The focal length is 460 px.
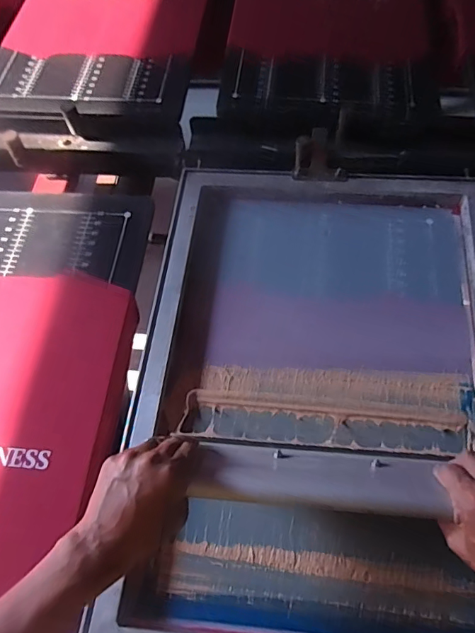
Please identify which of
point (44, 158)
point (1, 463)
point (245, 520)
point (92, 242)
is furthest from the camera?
point (44, 158)

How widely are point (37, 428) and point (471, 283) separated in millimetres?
595

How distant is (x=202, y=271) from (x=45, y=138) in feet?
1.256

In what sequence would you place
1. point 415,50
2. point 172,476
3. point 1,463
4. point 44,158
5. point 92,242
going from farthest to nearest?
1. point 415,50
2. point 44,158
3. point 92,242
4. point 1,463
5. point 172,476

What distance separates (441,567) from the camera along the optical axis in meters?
0.458

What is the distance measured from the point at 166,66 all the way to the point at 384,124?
1.413ft

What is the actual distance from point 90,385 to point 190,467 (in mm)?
247

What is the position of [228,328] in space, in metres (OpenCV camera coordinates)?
(-0.012, 0.018, 0.638)

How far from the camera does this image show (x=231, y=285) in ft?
2.190

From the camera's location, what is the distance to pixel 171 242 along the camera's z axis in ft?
2.233

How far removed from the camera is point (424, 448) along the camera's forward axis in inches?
19.87

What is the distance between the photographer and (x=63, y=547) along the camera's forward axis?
14.39 inches

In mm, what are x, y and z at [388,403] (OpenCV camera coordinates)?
(188, 109, 558)

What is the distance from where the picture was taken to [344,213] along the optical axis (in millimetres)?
713

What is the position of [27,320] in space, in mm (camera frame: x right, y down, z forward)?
(-293, 8, 661)

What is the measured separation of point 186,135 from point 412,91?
409 millimetres

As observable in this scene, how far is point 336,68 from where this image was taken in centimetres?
89.0

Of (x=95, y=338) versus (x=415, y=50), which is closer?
(x=95, y=338)

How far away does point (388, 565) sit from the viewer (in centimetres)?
46.4

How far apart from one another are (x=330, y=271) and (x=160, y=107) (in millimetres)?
456

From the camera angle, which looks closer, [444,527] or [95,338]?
[444,527]

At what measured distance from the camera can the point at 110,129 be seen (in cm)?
85.1

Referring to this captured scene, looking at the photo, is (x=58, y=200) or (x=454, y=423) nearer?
(x=454, y=423)
